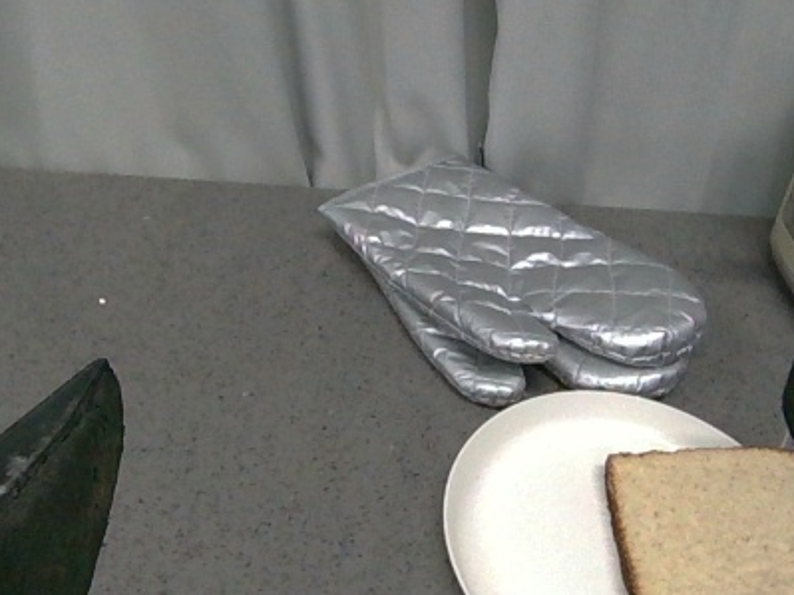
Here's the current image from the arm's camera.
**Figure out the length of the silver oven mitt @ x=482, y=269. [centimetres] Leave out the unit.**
27

